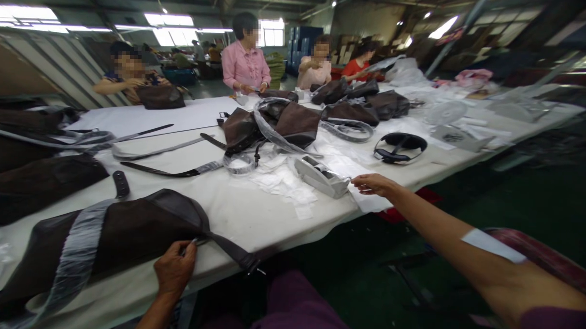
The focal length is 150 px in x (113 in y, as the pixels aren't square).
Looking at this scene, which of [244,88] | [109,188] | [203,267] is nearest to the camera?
[203,267]

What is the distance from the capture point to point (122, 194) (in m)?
0.480

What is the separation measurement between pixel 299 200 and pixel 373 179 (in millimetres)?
235

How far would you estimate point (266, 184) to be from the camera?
1.825 feet

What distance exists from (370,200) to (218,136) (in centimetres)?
85.5

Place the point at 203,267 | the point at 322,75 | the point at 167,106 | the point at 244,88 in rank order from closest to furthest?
the point at 203,267, the point at 167,106, the point at 244,88, the point at 322,75

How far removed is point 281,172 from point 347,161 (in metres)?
0.303

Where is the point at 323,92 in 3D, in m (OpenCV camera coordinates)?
(0.254, -0.804, 1.315)

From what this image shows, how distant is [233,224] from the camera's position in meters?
0.427

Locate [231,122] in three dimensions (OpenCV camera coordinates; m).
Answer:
(-0.303, -0.276, 0.726)

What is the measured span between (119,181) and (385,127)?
144.4 centimetres

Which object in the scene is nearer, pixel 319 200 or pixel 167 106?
pixel 319 200

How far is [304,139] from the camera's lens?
0.666 m

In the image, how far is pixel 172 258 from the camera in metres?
0.292

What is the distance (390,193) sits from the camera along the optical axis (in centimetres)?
37.5

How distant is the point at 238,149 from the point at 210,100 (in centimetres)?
116.2

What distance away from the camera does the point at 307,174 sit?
0.556m

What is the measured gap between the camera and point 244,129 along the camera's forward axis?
2.098ft

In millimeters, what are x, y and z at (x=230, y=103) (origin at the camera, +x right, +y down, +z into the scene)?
(-580, -735, 1352)

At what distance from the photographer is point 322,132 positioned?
92.7 cm

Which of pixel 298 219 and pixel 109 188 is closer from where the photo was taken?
pixel 298 219

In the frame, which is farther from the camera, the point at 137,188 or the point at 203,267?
the point at 137,188

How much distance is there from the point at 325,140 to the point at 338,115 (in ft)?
0.900
